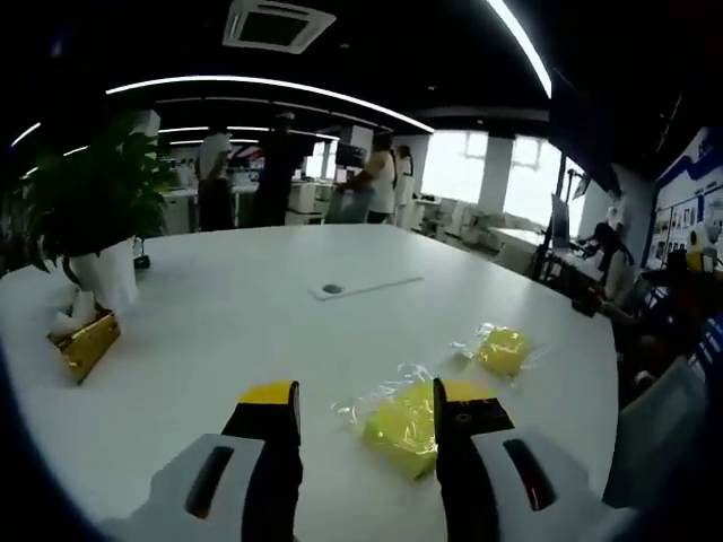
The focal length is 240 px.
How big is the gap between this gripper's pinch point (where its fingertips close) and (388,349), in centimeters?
22.4

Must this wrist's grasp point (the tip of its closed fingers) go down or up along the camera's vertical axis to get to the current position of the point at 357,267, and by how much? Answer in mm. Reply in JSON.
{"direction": "up", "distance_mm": 61}

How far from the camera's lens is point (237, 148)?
4.919 metres

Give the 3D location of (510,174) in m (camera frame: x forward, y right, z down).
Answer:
(3.986, 2.964, -1.993)

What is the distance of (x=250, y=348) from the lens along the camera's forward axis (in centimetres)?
28.9

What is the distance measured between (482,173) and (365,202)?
3613 millimetres

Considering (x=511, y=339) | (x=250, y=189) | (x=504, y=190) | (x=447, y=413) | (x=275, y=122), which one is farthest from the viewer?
(x=504, y=190)

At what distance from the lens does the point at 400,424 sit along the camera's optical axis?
0.583 ft

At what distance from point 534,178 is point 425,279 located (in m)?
4.727

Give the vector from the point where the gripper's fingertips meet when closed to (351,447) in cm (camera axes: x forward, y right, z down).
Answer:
(5.9, -1.1, 11.9)

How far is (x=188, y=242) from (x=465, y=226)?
500.1cm

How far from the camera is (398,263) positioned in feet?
2.313

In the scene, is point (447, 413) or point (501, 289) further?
point (501, 289)

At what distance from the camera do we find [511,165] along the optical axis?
3925 millimetres

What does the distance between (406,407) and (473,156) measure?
561.6 cm

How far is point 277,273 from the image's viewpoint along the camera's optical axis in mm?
528

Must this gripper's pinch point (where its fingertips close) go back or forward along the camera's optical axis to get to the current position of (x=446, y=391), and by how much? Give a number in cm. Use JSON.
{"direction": "back", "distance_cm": 4.3}

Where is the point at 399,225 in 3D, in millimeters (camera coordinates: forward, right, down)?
(3921, 552, -766)

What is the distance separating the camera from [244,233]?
821mm

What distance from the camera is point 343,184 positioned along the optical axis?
2.365m

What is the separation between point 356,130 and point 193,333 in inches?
265.26

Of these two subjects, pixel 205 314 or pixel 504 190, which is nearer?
pixel 205 314

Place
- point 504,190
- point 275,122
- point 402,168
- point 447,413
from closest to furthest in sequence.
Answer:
1. point 447,413
2. point 275,122
3. point 402,168
4. point 504,190

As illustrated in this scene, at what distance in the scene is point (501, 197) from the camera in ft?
13.860

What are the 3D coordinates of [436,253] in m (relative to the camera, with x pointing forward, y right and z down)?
(0.876, 0.266, -0.067)

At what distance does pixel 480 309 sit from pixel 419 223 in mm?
4614

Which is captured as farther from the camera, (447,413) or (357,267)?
(357,267)
